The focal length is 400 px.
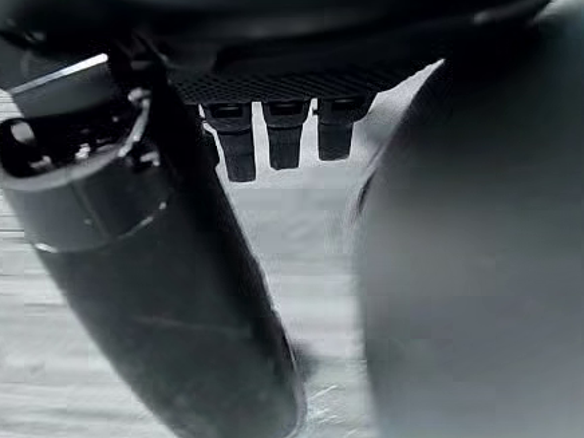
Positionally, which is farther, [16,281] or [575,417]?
[16,281]

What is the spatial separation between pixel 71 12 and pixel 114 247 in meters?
0.032

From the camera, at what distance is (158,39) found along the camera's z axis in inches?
2.17

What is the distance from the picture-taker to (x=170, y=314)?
0.226 ft

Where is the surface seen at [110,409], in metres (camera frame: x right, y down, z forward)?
(-0.300, 0.314, 0.647)

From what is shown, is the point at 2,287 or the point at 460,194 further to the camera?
the point at 2,287

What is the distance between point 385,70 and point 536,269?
0.043 meters

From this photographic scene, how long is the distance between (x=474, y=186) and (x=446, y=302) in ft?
0.077

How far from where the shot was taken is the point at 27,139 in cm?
5.9

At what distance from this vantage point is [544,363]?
0.072 meters

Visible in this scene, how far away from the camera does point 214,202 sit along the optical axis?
0.235ft

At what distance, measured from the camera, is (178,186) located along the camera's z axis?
63mm

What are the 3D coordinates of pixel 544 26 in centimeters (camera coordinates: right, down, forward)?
(4.7, -3.6, 8.2)

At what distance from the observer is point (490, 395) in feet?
0.253

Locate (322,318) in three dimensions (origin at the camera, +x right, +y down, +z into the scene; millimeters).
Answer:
(41, 142, 599)

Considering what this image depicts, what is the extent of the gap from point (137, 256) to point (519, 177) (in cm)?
7.0

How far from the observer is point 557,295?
72 mm

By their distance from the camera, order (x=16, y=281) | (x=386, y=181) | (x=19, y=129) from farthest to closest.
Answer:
(x=16, y=281), (x=386, y=181), (x=19, y=129)

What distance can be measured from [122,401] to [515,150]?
0.718 meters

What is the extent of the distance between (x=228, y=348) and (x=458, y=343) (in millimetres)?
44

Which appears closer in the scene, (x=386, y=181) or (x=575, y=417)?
(x=575, y=417)

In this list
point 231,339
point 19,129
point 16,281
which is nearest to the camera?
point 19,129

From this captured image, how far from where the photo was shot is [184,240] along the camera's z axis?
65 millimetres
